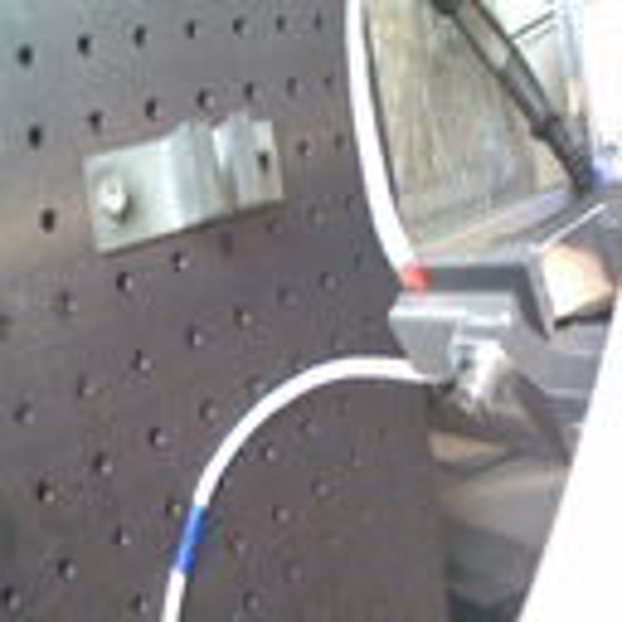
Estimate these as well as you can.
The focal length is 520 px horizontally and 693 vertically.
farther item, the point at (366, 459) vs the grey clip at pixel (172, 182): The point at (366, 459).
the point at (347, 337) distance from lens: 265 mm.
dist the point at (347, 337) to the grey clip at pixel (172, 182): 109 mm.
